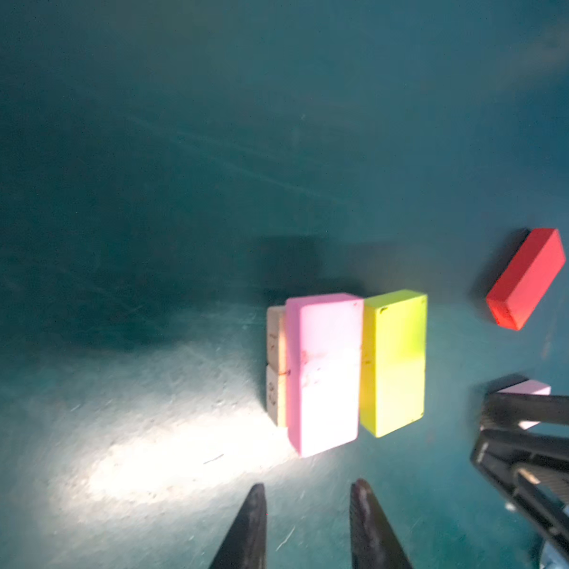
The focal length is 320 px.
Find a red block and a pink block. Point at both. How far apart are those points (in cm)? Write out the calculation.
Red block: pixel (521, 287), depth ≈ 20.6 cm
Pink block: pixel (321, 318), depth ≈ 12.4 cm
Offset across the image ≈ 13.3 cm
Depth offset = 20.6 − 12.4 = 8.2 cm
Distance = √(offset across the image² + depth offset²) = √(13.3² + 8.2²) = 15.6 cm
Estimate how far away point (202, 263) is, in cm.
12.7
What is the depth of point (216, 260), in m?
0.129
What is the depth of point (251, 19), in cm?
11.7
